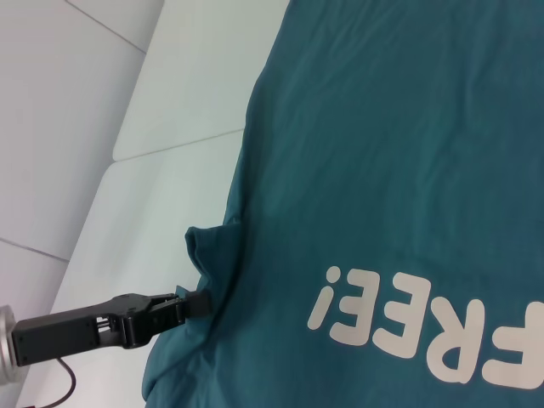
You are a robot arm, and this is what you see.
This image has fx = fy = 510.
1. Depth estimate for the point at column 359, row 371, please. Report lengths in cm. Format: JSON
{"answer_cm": 34.9}
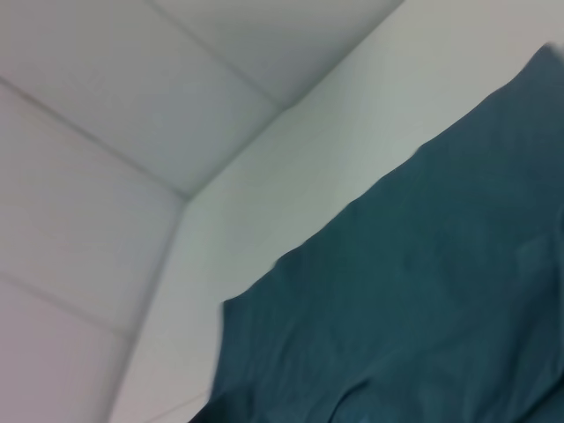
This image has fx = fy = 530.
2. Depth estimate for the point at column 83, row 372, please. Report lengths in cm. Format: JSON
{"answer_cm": 99.2}
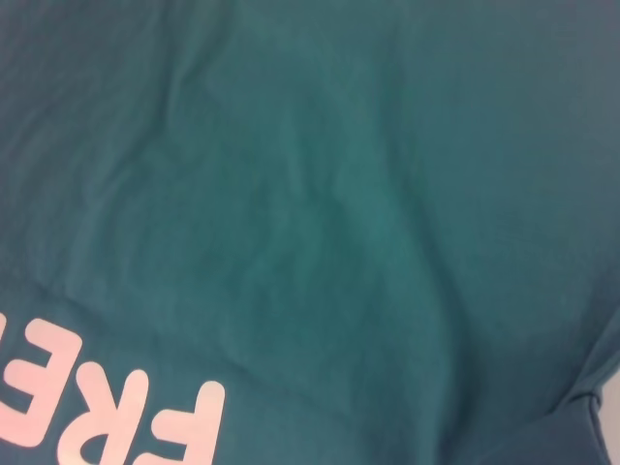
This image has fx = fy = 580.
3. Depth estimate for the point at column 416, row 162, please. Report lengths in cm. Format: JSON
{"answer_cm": 29.7}
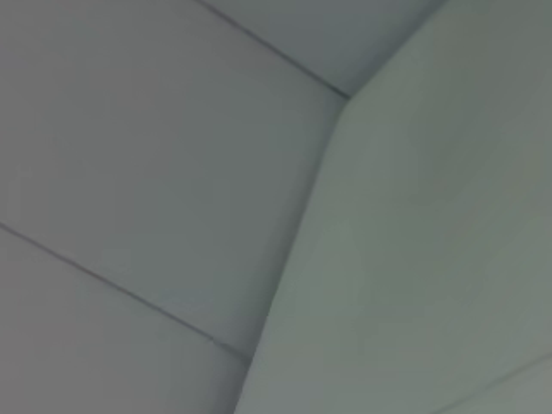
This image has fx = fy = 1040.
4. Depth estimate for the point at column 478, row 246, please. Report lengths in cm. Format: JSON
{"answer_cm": 74.0}
